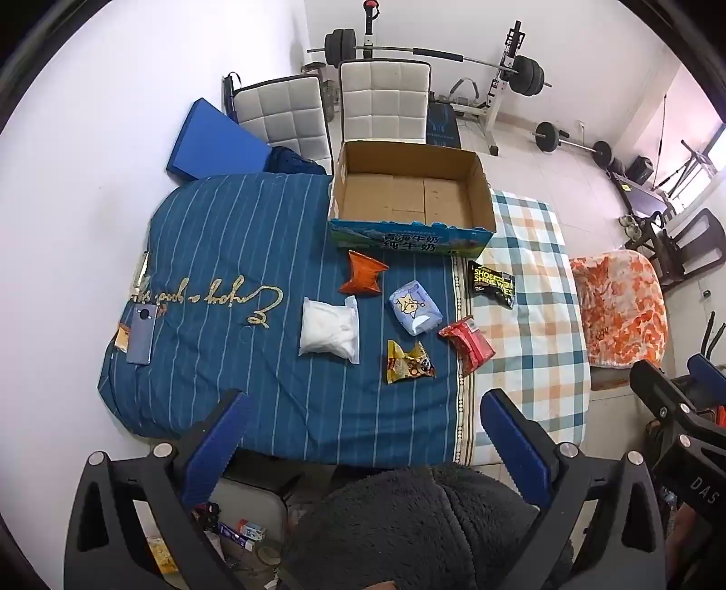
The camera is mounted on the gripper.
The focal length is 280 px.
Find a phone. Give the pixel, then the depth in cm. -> (142,334), 50.4 cm
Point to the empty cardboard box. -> (411,191)
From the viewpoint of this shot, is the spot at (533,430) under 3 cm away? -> no
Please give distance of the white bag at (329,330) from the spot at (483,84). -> 229.0 cm
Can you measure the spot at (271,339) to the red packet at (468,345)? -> 37.9 cm
